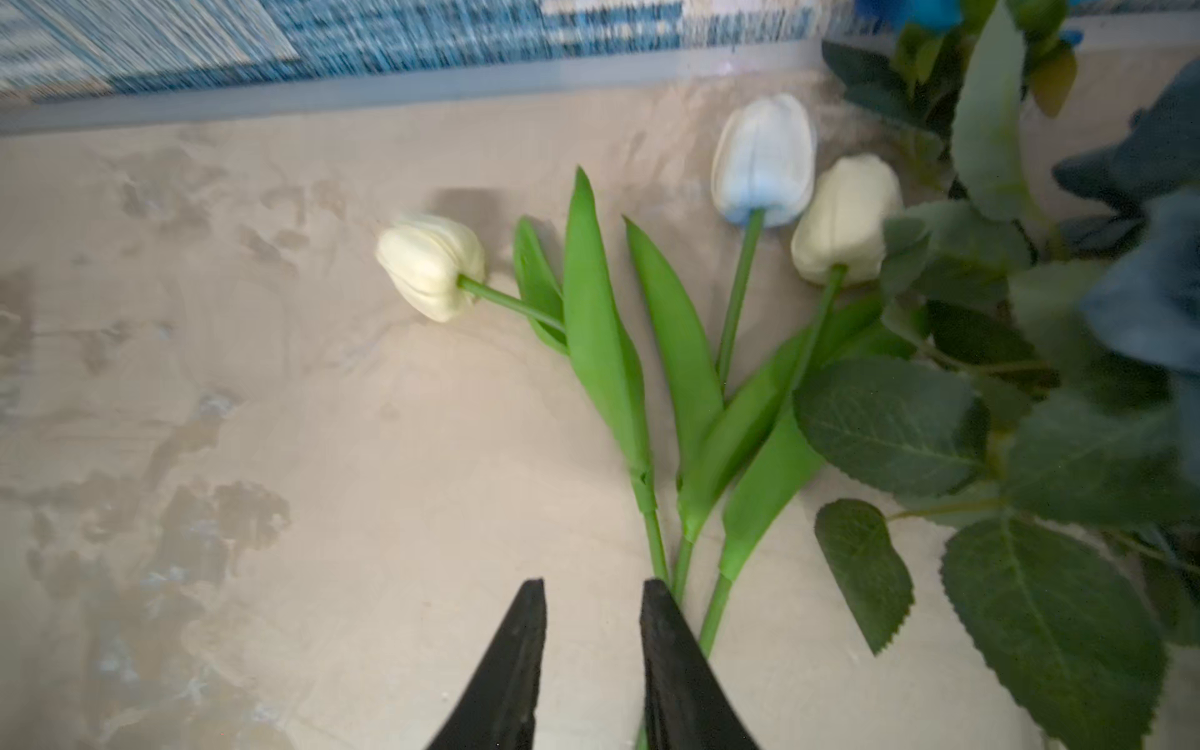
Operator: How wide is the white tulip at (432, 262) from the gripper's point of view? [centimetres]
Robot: 3.7 cm
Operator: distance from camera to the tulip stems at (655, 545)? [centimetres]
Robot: 15.3 cm
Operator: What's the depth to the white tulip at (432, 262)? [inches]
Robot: 6.1 in
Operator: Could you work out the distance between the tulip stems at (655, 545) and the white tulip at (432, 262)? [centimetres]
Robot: 12.6 cm
